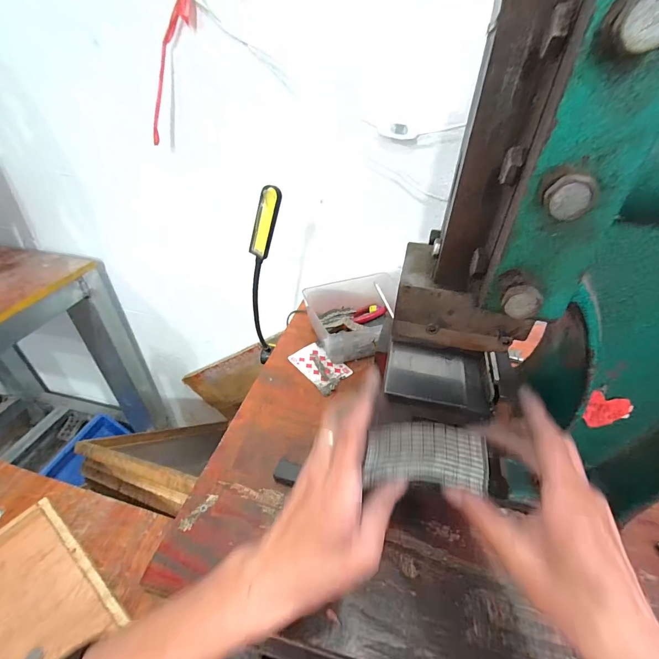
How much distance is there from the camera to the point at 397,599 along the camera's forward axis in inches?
11.36

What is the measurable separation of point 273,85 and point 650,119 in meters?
0.46

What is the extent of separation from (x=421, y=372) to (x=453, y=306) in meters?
0.10

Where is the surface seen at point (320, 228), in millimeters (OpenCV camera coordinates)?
(-16, -181, 613)

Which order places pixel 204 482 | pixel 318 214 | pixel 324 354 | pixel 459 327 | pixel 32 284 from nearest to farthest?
pixel 459 327 → pixel 204 482 → pixel 324 354 → pixel 318 214 → pixel 32 284

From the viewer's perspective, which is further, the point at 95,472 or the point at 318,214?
the point at 95,472

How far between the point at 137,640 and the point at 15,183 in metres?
0.89

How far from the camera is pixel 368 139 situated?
469 millimetres

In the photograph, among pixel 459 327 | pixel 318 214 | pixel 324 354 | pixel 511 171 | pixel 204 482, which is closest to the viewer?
pixel 511 171

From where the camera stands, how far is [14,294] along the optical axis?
660mm

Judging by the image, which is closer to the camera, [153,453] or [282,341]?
[282,341]

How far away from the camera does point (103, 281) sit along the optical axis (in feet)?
2.65

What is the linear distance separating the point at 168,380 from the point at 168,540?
30.69 inches

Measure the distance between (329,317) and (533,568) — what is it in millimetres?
421

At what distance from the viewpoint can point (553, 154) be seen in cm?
14.8

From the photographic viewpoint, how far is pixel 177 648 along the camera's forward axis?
0.19m

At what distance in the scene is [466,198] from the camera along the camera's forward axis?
224 millimetres

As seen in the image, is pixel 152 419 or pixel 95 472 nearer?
pixel 95 472

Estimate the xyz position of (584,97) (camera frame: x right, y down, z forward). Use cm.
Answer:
(10.0, -9.1, 13.5)

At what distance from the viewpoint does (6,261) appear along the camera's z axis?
741 millimetres

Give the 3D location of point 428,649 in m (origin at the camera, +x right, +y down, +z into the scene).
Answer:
(0.076, 0.246, 0.265)

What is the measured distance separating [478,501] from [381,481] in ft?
0.21

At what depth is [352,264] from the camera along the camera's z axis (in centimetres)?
65.0
